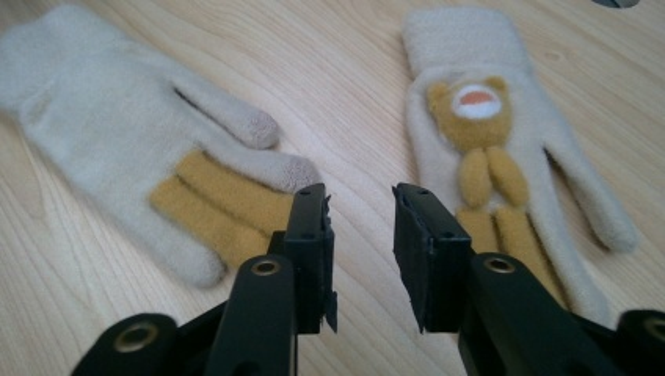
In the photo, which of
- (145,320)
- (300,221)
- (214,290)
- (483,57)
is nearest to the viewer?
(145,320)

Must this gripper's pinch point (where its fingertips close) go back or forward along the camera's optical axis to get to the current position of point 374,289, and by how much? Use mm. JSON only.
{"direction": "forward", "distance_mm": 46}

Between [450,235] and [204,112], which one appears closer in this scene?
[450,235]

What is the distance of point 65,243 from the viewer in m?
0.16

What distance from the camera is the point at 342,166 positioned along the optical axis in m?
0.19

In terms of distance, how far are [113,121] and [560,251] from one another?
0.754 ft

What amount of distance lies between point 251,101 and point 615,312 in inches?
8.53

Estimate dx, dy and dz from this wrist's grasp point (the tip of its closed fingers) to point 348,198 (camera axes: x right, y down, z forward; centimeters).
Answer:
(0.0, -0.1, 6.6)

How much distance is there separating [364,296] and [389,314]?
1.3 cm

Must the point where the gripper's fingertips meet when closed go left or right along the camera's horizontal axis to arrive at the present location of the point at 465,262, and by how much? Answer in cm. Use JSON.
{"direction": "right", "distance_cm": 2.0}

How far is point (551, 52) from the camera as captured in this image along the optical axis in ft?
0.76

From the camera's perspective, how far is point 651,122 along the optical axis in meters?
0.21

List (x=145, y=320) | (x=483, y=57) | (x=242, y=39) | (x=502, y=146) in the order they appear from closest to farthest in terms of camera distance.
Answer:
(x=145, y=320) < (x=502, y=146) < (x=483, y=57) < (x=242, y=39)

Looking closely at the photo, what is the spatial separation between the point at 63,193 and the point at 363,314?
161mm

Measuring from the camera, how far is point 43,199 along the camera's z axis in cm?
16.9

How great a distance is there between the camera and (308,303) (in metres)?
0.08

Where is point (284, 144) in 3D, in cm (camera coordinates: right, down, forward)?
(-2.6, -2.4, 19.0)

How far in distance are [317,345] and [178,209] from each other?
0.09 metres

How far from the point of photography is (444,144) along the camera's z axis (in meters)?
0.18

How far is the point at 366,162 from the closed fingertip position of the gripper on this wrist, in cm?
7.9

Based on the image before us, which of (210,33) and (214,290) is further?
(210,33)

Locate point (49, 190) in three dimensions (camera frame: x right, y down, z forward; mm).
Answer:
(-143, 1, 172)

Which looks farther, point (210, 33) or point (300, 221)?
point (210, 33)

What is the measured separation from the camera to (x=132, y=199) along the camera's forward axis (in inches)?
6.42

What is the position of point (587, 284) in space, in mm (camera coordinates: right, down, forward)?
(121, 46, 160)

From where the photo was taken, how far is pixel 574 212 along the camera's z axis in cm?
18.1

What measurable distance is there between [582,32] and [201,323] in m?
0.30
